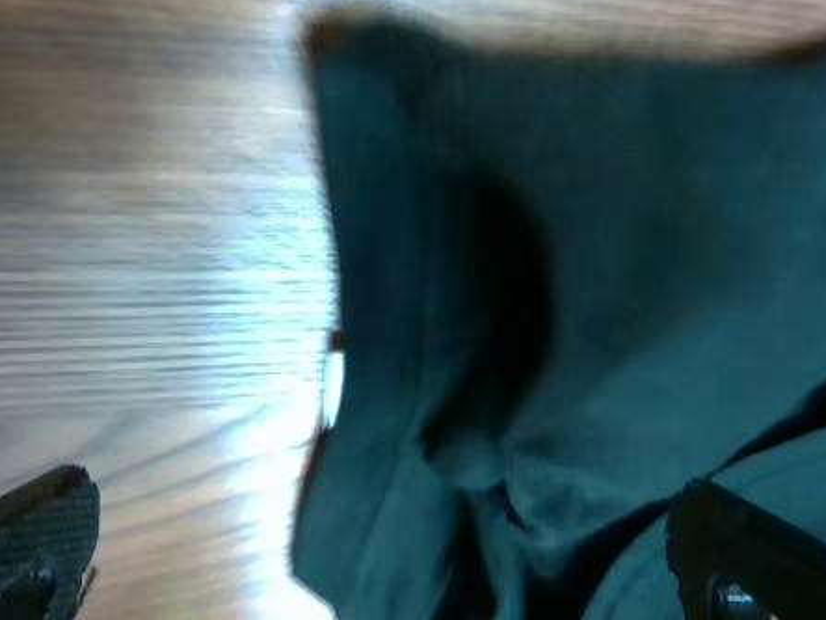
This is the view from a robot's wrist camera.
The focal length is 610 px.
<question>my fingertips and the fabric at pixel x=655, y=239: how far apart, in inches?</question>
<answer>Estimated at 3.4 in.</answer>
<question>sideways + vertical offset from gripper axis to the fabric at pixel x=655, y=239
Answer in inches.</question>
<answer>It's 2.4 in to the right and 0.8 in up in the gripper's frame.</answer>
